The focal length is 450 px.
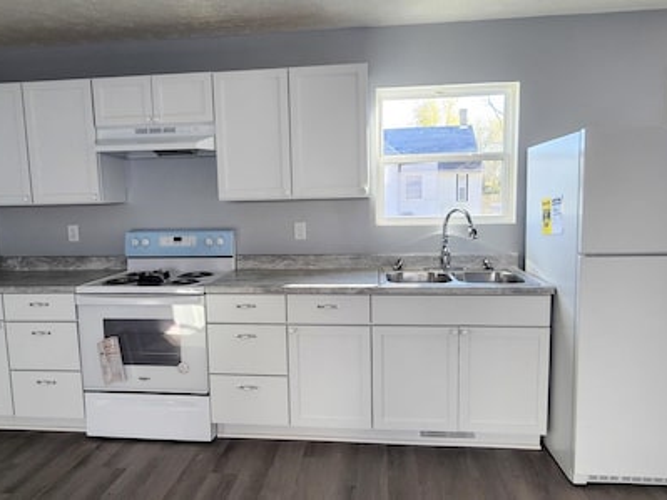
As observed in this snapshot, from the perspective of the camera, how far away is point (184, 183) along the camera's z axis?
3039mm

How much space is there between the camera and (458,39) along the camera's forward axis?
2790 millimetres

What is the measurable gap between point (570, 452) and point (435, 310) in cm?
89

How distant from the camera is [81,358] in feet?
8.39

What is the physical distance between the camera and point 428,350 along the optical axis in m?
2.38

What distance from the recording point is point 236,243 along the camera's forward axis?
3.05 meters

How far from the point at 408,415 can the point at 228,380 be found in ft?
3.28

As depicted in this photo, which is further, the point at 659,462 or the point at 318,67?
the point at 318,67

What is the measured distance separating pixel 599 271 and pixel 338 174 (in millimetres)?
1418

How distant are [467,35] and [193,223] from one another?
2.12m

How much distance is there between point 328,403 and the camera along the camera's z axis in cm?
245

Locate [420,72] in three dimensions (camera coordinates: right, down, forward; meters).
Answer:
(0.54, -1.10, 2.82)

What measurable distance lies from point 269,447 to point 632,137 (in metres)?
2.31

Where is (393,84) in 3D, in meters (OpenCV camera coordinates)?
(0.37, -1.04, 2.84)

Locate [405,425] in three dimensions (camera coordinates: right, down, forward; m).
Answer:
(0.38, 0.94, 2.43)

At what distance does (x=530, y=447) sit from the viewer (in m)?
2.45

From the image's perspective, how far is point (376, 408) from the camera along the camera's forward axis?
243 centimetres

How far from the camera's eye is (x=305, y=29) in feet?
9.25

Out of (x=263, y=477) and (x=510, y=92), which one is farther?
(x=510, y=92)

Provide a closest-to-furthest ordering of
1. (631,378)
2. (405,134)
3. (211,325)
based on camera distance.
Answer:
(631,378), (211,325), (405,134)

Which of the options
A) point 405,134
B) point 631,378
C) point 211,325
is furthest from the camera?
point 405,134

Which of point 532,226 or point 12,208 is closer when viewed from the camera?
point 532,226

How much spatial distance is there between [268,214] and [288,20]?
1185 mm
